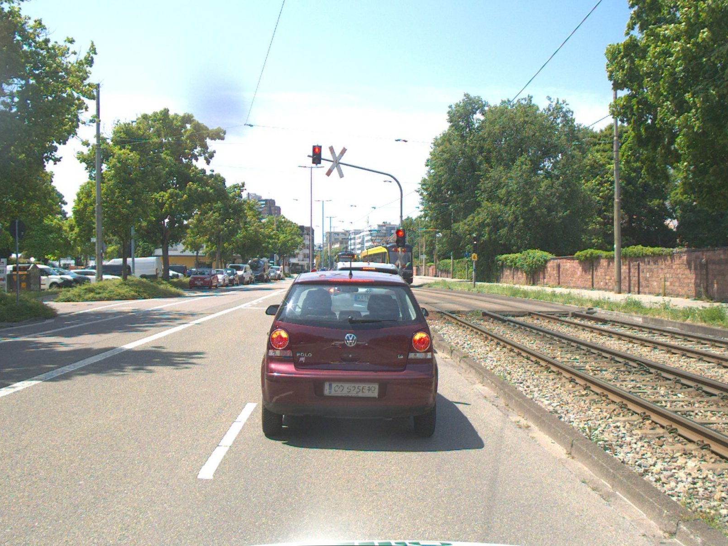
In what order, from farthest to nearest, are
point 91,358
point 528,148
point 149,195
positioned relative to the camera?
point 528,148 → point 149,195 → point 91,358

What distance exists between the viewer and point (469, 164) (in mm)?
73318

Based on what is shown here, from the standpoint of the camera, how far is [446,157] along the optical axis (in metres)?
72.6

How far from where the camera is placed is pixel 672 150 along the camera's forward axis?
3098 cm

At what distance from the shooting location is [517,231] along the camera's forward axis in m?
68.2

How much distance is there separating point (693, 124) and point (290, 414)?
19.9 m

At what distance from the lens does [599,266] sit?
42.5 meters

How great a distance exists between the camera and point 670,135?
89.9 feet

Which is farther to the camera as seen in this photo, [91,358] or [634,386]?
[91,358]

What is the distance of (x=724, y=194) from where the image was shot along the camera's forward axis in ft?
92.3

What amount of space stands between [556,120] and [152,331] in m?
63.4

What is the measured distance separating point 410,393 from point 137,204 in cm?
3893

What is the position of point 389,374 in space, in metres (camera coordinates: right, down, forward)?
(0.22, 0.83, 6.29)

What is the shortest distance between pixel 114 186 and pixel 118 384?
107ft

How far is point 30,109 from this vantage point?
22.3 metres

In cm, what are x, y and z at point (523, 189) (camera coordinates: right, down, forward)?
(1471, -735, 6810)

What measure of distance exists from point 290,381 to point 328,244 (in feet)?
207

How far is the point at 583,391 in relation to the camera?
9.57 meters

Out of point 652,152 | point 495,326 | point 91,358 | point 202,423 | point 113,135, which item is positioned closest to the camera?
point 202,423

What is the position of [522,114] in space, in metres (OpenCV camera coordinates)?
(15.58, -14.89, 72.52)

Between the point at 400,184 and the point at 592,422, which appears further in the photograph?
the point at 400,184

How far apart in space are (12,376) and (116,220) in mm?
31711

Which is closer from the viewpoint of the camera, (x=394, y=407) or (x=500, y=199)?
(x=394, y=407)
